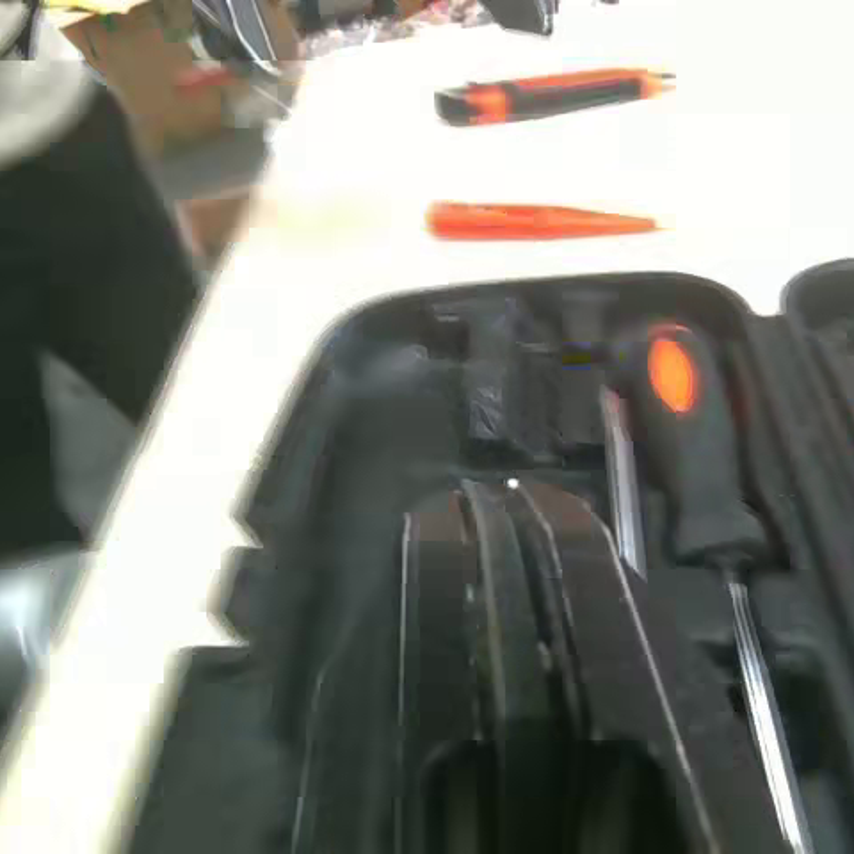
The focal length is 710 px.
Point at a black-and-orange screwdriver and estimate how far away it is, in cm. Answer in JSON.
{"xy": [525, 98], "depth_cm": 45.1}
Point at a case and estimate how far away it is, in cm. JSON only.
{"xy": [481, 623], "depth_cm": 6.3}
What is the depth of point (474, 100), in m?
0.455
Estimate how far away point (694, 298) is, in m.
0.225
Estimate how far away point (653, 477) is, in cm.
18.5
